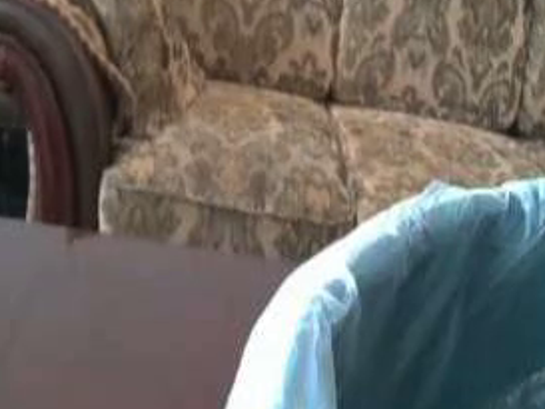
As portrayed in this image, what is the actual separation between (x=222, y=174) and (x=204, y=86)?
45.2cm

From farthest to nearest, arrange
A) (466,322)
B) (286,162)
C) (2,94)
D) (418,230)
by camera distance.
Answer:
1. (286,162)
2. (2,94)
3. (466,322)
4. (418,230)

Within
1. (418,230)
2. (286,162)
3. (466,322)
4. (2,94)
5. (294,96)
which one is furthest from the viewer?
(294,96)

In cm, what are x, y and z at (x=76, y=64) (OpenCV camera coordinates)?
(-40.0, -21.2, 132.1)

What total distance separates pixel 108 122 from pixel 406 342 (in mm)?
1236

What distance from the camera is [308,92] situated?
1.901 metres

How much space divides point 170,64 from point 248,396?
1.384 meters

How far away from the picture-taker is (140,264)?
91.9 cm

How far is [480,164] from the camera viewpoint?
63.37 inches

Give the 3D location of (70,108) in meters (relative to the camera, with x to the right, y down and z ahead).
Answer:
(-0.416, -0.146, 1.326)

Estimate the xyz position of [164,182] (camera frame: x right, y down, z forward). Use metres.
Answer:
(-0.225, -0.033, 1.341)

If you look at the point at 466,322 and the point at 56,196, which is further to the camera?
the point at 56,196

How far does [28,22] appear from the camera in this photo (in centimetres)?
128.3

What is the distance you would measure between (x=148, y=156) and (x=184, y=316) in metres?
0.589

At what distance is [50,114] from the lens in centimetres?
131.5

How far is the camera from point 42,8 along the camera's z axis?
129.2 cm

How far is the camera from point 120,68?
4.672ft

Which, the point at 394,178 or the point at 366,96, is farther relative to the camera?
the point at 366,96

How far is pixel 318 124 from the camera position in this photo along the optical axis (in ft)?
5.655

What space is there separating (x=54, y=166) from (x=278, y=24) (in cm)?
77.5

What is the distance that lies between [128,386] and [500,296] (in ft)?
1.769

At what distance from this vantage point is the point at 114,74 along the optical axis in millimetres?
1391
